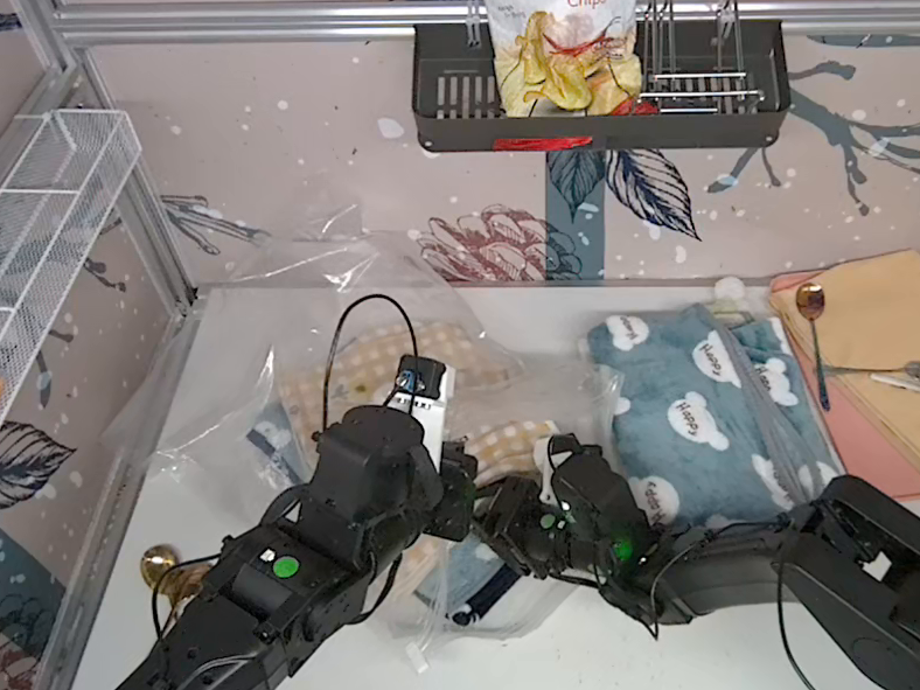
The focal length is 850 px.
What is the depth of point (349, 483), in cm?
55.2
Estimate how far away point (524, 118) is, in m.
0.896
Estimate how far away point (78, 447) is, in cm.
102.6
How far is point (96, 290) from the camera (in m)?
1.083
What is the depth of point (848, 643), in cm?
54.9
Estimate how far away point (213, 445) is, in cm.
104.8
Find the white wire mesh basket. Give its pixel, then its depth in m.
(4, 274), 0.817 m
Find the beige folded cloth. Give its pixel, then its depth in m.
(914, 346), 1.160 m
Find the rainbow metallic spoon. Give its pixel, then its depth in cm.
(810, 299), 118.7 cm
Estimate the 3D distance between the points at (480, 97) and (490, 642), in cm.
59.5
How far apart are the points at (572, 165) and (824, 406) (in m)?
0.462
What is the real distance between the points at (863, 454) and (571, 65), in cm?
58.1
